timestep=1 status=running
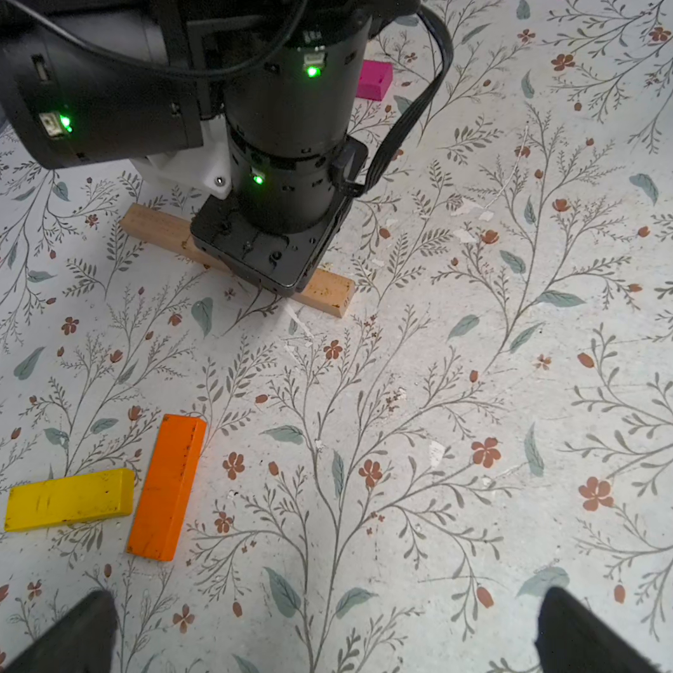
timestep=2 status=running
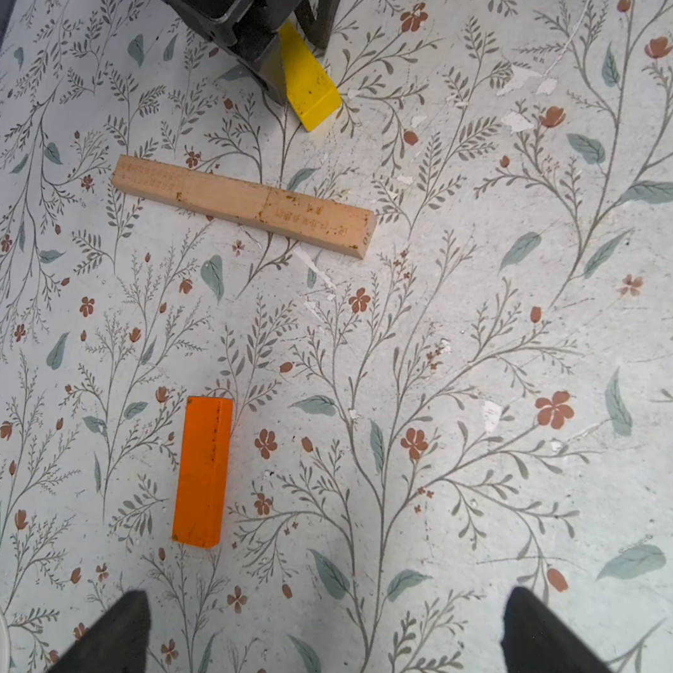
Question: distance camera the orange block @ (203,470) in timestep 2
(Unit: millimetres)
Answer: The orange block @ (203,470) in timestep 2 sits 274 mm from the camera.

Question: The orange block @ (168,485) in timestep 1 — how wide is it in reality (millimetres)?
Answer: For the orange block @ (168,485) in timestep 1, the width is 32 mm.

